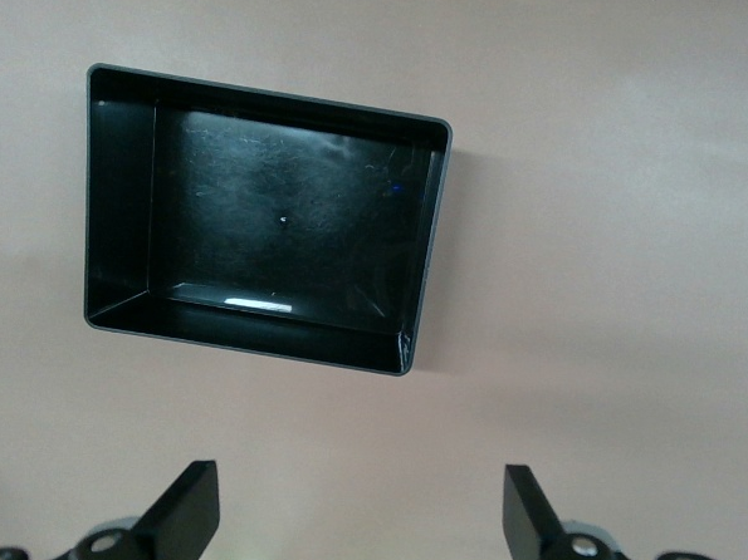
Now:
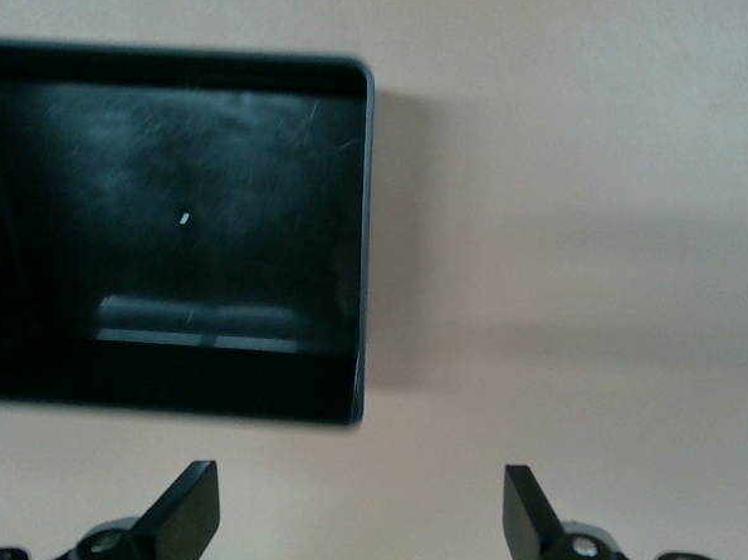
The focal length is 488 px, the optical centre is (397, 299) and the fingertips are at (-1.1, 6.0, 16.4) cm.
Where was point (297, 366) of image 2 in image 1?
[352, 335]
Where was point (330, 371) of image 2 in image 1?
[378, 342]
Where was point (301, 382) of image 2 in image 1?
[359, 344]
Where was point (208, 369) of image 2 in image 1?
[282, 329]
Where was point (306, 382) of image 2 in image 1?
[363, 345]
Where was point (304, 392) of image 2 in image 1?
[364, 349]
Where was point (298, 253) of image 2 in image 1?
[364, 253]
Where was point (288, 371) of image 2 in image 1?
[345, 337]
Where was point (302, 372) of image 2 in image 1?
[358, 340]
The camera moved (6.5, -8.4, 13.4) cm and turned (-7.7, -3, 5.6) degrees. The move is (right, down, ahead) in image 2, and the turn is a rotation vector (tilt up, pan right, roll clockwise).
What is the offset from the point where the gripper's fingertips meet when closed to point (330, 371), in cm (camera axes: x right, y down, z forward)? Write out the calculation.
Match in image 1: (378, 342)
Lens distortion: small
With the camera's turn undone = (378, 342) rotated by (7.7, 3, -5.6) degrees = (405, 277)
Disparity in y = 277 - 371 = -94 px
Pixels from centre = 277 - 299 = -22 px
Depth = (focal length * move down - pixels from centre * move ahead) / disparity = (488 * (-8.4) - (-22) * 13.4) / (-94) = (-4099.2 - (-294.8)) / (-94) = -3804.4 / (-94) = 40.5 cm
Right of the camera = (x - centre x) * depth / focal length = (330 - 397) * 40.5 / 488 = -5.6 cm
Down from the camera = (y - centre y) * depth / focal length = (371 - 299) * 40.5 / 488 = 6.0 cm
Offset = (right, down, depth) - fingertips = (-5.6, 6.0, 40.5) - (-1.1, 6.0, 16.4) = (-4.5, 0.0, 24.1) cm
Would the fingertips close on that exact spot? no
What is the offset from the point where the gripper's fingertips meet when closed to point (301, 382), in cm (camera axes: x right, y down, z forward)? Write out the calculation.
Match in image 1: (359, 344)
Lens distortion: small
With the camera's turn undone = (359, 344) rotated by (7.7, 3, -5.6) degrees = (386, 281)
Disparity in y = 281 - 382 = -101 px
Pixels from centre = 281 - 299 = -18 px
Depth = (focal length * move down - pixels from centre * move ahead) / disparity = (488 * (-8.4) - (-18) * 13.4) / (-101) = (-4099.2 - (-241.2)) / (-101) = -3858 / (-101) = 38.2 cm
Right of the camera = (x - centre x) * depth / focal length = (301 - 397) * 38.2 / 488 = -7.5 cm
Down from the camera = (y - centre y) * depth / focal length = (382 - 299) * 38.2 / 488 = 6.5 cm
Offset = (right, down, depth) - fingertips = (-7.5, 6.5, 38.2) - (-1.1, 6.0, 16.4) = (-6.4, 0.5, 21.8) cm
Would the fingertips close on that exact spot? no
